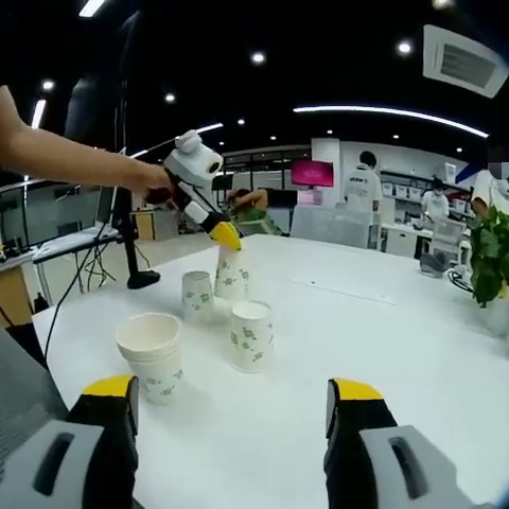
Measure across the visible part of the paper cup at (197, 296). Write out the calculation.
True span ≈ 9.7 cm
Endpoints: (197, 271), (197, 322)
Span in the image = 322 - 271 = 51 px
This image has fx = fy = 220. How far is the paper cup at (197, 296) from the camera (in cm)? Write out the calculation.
Distance from the camera = focal length * true span / span in the image = 220 * 9.7 / 51 = 41.8 cm
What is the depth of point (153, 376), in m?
0.209
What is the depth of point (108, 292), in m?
0.555
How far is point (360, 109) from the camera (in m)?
2.414
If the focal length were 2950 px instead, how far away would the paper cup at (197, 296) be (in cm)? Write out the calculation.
Distance from the camera = focal length * true span / span in the image = 2950 * 9.7 / 51 = 561.1 cm
